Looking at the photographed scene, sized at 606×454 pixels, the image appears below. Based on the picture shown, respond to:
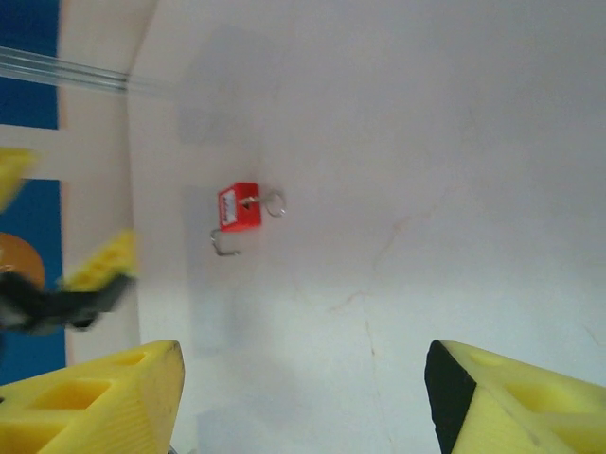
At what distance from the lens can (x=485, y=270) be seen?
162 mm

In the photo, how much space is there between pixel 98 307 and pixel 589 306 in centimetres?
27.8

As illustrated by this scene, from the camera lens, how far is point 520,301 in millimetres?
150

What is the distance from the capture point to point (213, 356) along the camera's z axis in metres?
0.423

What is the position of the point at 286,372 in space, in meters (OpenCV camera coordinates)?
(-0.012, 0.116, 0.297)

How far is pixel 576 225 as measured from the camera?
0.438 feet

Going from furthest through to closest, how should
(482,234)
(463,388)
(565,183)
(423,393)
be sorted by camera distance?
(423,393), (482,234), (565,183), (463,388)

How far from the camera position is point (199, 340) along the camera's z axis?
18.11 inches

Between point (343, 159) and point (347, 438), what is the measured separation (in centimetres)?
17.9

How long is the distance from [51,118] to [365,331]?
2.722 feet

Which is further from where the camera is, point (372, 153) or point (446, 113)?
point (372, 153)

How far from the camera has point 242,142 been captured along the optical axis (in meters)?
0.353

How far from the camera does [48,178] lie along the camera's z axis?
0.745 meters

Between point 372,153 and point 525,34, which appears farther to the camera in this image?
point 372,153

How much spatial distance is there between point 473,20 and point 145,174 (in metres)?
0.638

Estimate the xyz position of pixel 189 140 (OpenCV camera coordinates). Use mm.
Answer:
(-142, -111, 475)

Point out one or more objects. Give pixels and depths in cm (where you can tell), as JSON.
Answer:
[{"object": "red padlock", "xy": [238, 206], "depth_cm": 31.6}, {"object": "bent silver shackle", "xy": [224, 245], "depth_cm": 39.1}, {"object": "small wire ring", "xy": [275, 202]}]

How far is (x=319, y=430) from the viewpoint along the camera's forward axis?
263 mm
